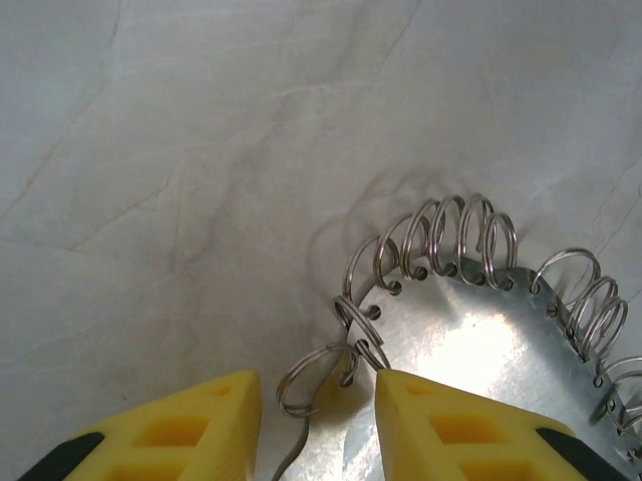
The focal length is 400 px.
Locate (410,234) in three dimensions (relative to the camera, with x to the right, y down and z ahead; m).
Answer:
(0.028, -0.002, 0.114)

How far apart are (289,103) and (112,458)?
0.09 m

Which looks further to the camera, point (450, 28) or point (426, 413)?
point (450, 28)

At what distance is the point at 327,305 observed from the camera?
10.7 centimetres

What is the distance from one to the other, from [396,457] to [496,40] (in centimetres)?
12.4

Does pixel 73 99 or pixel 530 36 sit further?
pixel 530 36

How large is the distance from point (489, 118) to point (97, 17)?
112 millimetres

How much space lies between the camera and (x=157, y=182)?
0.10 meters

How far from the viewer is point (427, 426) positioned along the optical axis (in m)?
0.07

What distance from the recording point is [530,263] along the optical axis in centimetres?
12.6

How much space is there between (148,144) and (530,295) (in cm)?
12.0

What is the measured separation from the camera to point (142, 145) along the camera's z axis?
0.10 metres

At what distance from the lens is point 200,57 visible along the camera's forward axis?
0.328 feet

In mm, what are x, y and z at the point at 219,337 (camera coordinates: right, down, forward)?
(-24, 24, 99)

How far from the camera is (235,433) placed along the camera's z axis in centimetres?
6.7

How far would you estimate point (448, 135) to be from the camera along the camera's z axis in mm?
119

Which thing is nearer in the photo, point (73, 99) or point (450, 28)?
point (73, 99)

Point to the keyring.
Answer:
(502, 342)
